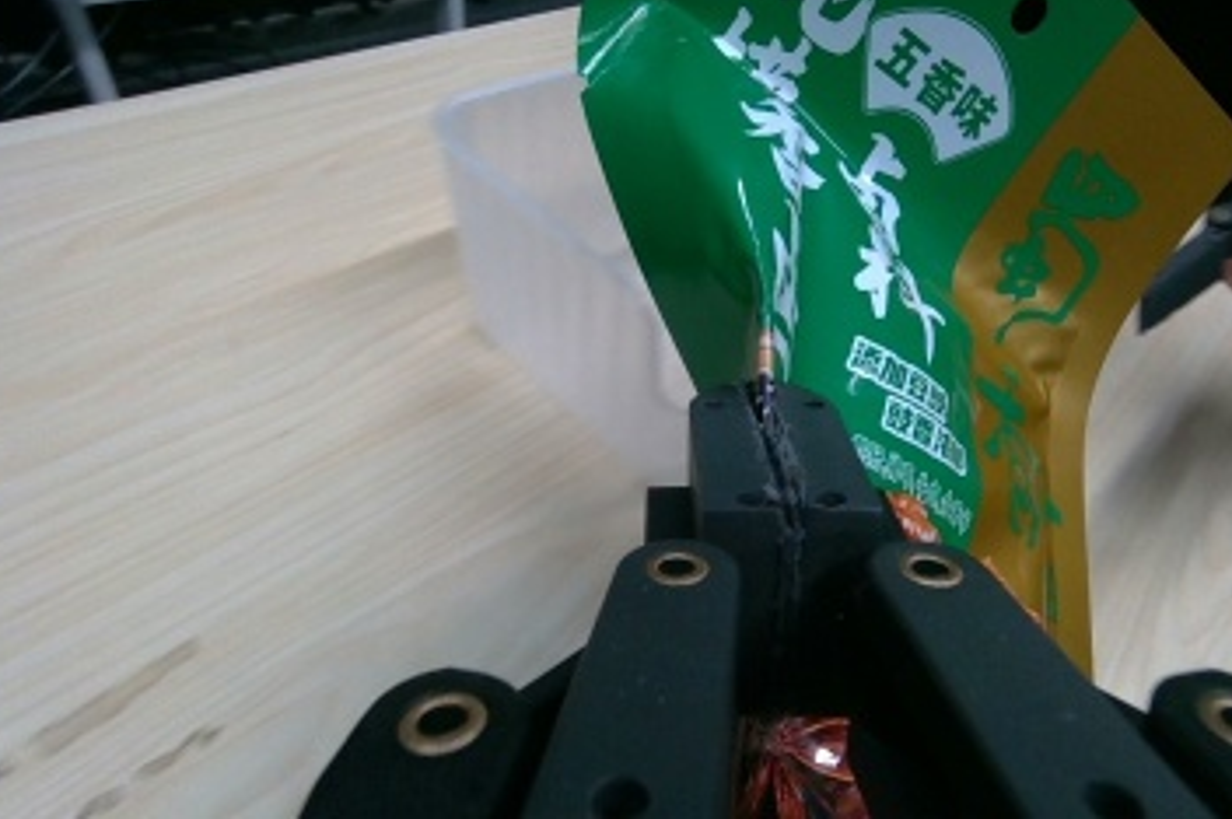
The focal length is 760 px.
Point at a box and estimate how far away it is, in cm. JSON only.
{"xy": [561, 306], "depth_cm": 24.4}
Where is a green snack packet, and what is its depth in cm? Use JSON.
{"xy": [918, 162], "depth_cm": 16.3}
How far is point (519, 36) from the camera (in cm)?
52.5
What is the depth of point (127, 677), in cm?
20.5
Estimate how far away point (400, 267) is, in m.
0.338
